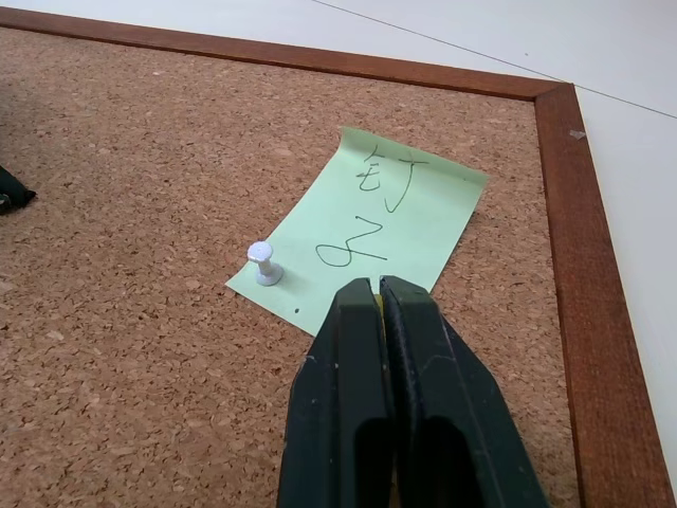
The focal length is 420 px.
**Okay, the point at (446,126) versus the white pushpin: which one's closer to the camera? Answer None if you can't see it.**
The white pushpin, it seems.

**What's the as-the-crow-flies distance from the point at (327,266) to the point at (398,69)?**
Around 12.1 cm, point to point.

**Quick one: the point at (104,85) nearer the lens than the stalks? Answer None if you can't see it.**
None

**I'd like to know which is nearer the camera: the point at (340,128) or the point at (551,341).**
The nearer one is the point at (551,341).

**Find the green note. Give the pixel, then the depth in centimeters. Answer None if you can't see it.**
(370,216), 13.5 cm

